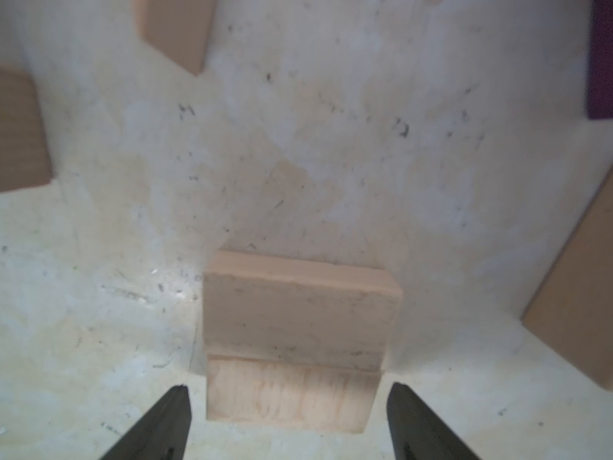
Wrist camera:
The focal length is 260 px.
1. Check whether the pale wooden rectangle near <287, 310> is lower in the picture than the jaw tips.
no
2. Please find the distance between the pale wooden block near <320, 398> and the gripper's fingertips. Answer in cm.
1.2 centimetres
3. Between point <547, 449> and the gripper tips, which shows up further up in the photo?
the gripper tips
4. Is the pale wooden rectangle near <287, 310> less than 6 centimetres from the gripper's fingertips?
yes
